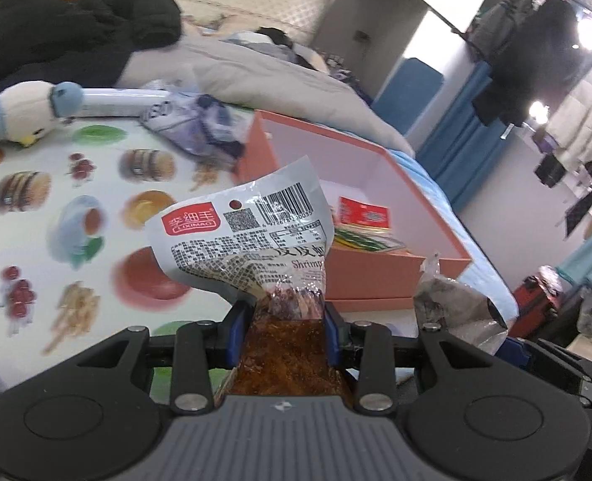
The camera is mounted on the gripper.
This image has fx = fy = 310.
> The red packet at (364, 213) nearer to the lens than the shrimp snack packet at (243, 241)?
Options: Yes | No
No
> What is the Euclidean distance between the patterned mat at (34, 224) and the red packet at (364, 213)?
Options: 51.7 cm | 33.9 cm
51.7 cm
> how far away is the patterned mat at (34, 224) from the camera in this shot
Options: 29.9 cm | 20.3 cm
29.9 cm
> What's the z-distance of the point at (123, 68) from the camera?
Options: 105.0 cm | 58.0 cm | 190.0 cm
58.0 cm
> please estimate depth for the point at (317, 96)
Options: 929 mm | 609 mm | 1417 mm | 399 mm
929 mm
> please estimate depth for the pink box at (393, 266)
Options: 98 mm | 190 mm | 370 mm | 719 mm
370 mm
